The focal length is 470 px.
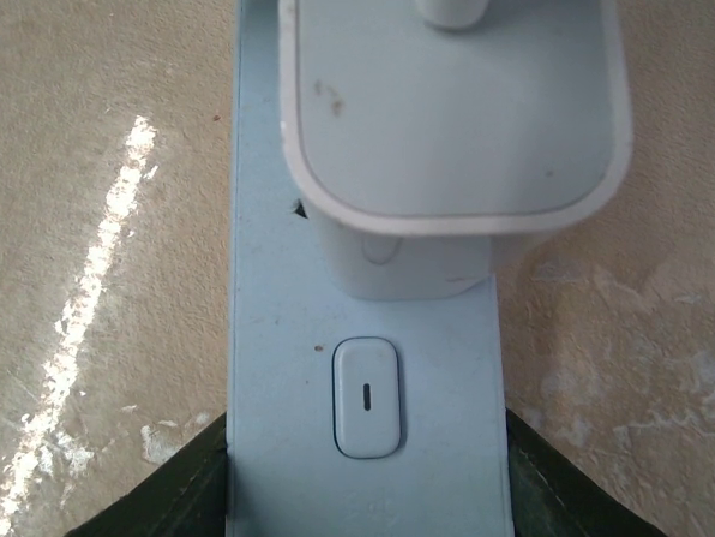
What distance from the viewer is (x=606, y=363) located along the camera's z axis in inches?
4.00

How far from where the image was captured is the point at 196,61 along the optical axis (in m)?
0.114

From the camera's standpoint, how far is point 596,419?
99mm

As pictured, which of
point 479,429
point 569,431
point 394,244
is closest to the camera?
point 394,244

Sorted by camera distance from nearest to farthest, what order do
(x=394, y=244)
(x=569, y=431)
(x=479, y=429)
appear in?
(x=394, y=244), (x=479, y=429), (x=569, y=431)

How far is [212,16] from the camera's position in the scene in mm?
116

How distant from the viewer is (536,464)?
70 millimetres

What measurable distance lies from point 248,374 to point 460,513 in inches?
1.52

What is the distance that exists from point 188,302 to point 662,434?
10.7cm

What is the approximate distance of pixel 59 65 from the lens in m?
0.114

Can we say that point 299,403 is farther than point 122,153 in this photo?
No

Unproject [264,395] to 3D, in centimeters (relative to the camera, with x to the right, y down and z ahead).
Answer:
(-1.4, 2.0, 7.4)

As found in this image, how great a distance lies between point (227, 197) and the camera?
0.355 feet

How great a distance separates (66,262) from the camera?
106 millimetres

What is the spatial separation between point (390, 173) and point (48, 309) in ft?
0.324

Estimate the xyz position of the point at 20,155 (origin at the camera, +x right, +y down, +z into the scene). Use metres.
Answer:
(-0.078, -0.026, 0.110)

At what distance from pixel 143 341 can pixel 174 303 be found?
0.034 feet

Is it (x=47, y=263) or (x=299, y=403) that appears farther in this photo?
(x=47, y=263)

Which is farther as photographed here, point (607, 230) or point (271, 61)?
point (607, 230)

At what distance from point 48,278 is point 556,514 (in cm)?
10.9

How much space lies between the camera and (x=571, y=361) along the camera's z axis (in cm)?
10.2

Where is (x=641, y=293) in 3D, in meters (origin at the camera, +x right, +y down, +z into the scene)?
(0.064, 0.006, 0.104)

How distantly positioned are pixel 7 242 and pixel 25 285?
11 mm
